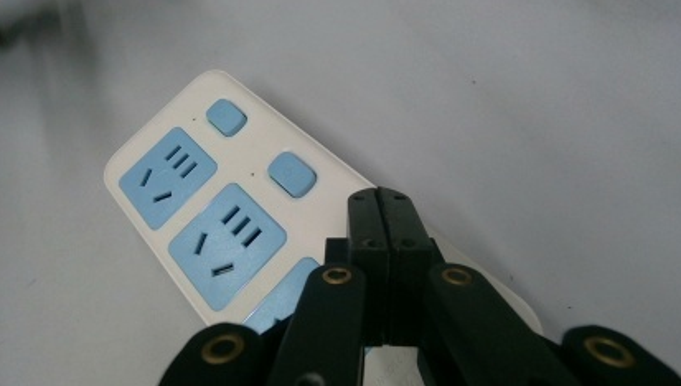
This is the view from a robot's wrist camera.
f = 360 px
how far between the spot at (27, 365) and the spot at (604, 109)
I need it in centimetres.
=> About 26.6 cm, straight-line.
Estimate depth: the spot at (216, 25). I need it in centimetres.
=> Looks like 21.7 cm.
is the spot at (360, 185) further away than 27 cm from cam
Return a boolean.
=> false
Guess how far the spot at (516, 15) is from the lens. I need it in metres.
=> Its depth is about 0.166 m.
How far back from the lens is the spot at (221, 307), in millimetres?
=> The spot at (221, 307) sits about 114 mm away.
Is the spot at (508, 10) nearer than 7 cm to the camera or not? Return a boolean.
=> false
